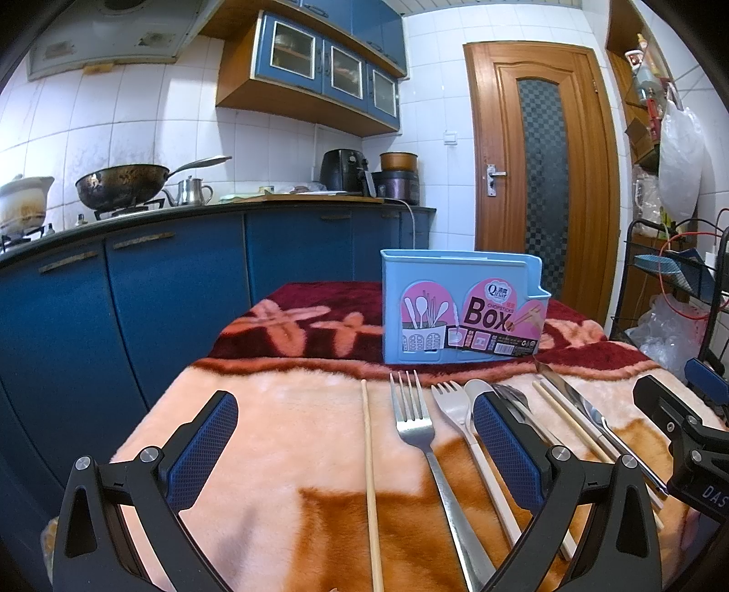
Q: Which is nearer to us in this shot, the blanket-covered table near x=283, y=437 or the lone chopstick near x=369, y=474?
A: lone chopstick
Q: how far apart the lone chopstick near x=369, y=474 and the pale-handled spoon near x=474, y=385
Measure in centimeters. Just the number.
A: 11.5
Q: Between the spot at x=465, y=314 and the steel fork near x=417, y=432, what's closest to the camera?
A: steel fork near x=417, y=432
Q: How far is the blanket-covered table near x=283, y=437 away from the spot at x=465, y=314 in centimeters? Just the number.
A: 19.3
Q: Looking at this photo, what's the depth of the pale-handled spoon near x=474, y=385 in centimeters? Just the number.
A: 21.3
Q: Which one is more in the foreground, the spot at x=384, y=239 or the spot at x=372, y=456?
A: spot at x=372, y=456
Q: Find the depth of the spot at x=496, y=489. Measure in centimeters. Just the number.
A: 12.4
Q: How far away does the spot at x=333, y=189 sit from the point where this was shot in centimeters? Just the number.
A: 126.6
